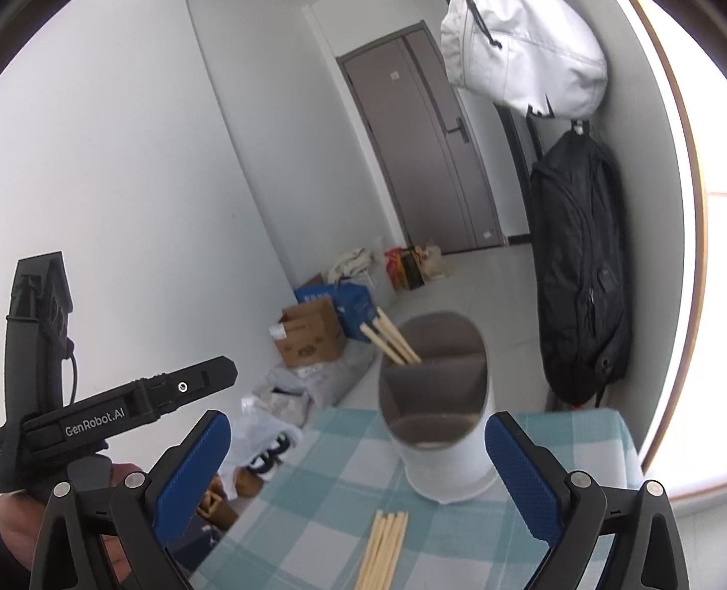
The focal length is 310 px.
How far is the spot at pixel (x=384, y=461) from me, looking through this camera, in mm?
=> 354
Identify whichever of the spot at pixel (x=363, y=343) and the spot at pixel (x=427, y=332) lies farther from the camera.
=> spot at pixel (x=363, y=343)
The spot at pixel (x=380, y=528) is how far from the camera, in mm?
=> 257
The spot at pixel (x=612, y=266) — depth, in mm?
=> 335
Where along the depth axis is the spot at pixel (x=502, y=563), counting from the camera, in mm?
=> 174
